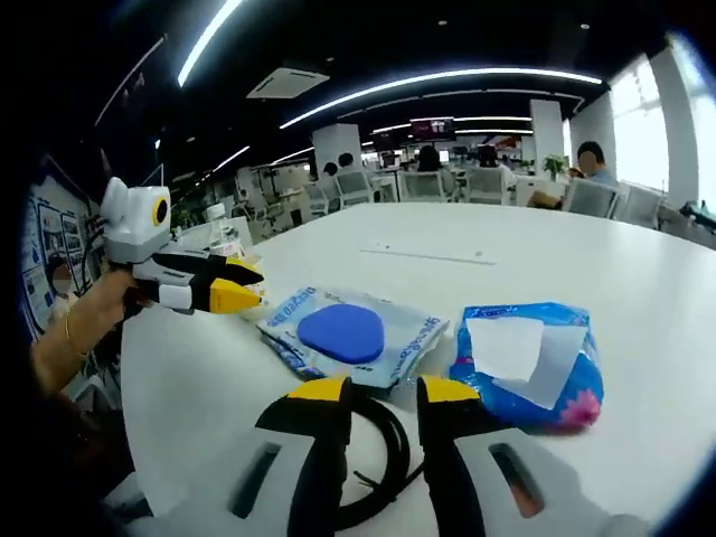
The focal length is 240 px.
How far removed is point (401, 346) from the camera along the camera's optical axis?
226 millimetres

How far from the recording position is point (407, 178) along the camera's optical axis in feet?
9.288

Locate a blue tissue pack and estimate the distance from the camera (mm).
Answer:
(526, 358), 118 mm

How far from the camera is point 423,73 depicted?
307.9cm

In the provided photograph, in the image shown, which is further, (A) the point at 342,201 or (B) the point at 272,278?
(A) the point at 342,201

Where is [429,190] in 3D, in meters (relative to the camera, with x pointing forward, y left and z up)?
(2.780, -0.623, 1.016)

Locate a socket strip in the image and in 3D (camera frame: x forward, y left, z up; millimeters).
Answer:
[432,258], at (450, -103, 26)

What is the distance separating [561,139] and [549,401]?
235.98 inches

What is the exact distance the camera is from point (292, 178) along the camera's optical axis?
532.7 cm

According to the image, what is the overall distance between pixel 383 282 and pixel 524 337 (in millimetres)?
270

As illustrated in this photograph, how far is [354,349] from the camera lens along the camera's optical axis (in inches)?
9.00

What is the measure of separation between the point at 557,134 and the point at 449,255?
5.735m

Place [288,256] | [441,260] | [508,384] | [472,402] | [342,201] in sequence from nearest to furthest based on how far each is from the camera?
[472,402]
[508,384]
[441,260]
[288,256]
[342,201]

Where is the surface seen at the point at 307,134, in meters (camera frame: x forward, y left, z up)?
(5.259, 1.884, 3.616)

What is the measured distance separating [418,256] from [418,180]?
2.596m

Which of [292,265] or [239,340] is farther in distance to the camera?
[292,265]

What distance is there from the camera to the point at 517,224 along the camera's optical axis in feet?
2.025

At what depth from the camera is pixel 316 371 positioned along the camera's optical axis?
0.208 m

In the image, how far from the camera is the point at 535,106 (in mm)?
3419
